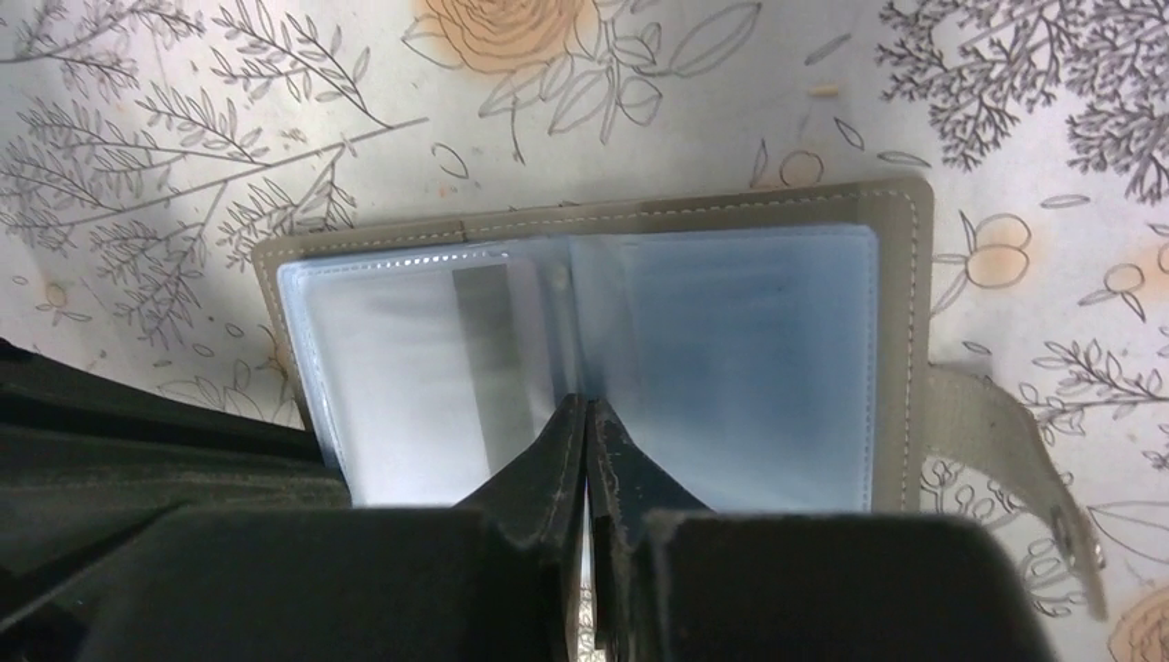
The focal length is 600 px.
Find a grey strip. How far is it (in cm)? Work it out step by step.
Pixel: (487, 346)
Edges: (470, 372), (522, 363)
Size in the image = √((522 - 470)² + (372 - 363)²) = 53 px
Physical size ≈ 1.4 cm
Depth = focal length × physical size / size in the image = 600 × 1.4 / 53 = 15.8 cm
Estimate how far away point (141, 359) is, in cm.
19.1
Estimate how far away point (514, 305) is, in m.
0.147
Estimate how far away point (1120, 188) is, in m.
0.112
